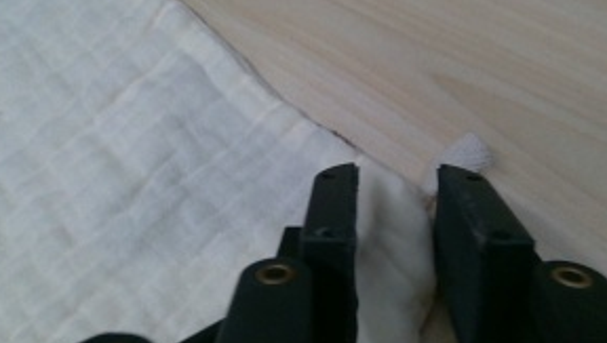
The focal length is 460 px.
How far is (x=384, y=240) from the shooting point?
94 millimetres

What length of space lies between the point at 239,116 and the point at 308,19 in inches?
1.70

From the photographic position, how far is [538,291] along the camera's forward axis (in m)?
0.06

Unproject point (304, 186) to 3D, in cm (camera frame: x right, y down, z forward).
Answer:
(0.1, 0.4, 11.1)

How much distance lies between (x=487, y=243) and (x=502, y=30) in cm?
9.9

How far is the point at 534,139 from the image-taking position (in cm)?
12.0

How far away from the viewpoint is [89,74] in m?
0.17

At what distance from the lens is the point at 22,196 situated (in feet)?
0.48

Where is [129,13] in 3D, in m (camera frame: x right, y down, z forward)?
(-0.064, -0.059, 0.176)

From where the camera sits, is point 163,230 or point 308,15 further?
point 308,15

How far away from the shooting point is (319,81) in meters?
0.14

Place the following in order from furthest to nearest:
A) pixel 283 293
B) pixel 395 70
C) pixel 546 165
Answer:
pixel 395 70 > pixel 546 165 > pixel 283 293

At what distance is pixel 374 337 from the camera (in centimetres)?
8.7

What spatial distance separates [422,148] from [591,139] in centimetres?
4.6

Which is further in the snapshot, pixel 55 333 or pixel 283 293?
pixel 55 333

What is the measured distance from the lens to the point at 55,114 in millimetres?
159

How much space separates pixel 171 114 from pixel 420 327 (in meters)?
0.10

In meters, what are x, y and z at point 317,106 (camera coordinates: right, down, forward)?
(0.005, -0.020, 0.140)

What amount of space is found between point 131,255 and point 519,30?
0.13m

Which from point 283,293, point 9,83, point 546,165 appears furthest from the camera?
point 9,83

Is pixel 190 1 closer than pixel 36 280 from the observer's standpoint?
No

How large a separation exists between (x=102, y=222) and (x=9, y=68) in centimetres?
7.9

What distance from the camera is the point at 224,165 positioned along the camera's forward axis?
0.448 feet
